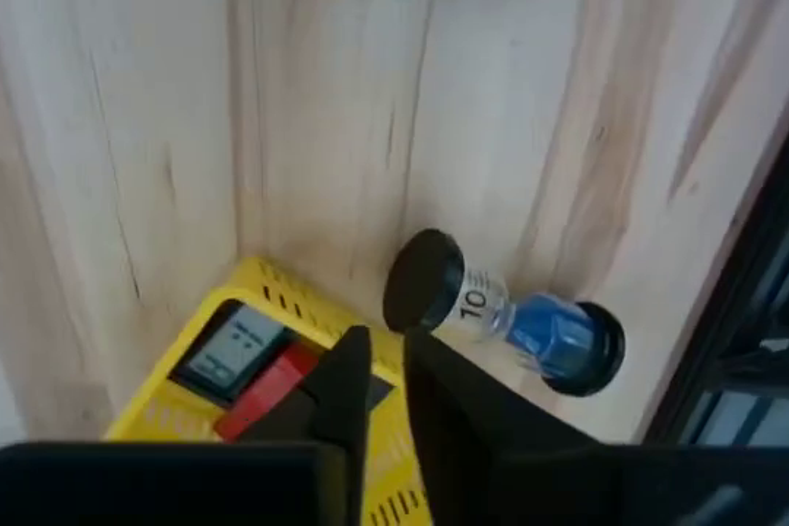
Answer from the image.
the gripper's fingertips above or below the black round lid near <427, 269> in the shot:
below
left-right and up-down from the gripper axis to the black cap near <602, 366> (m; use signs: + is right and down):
[+0.106, +0.060]
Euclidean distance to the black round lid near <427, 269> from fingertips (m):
0.084
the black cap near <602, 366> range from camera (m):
0.212
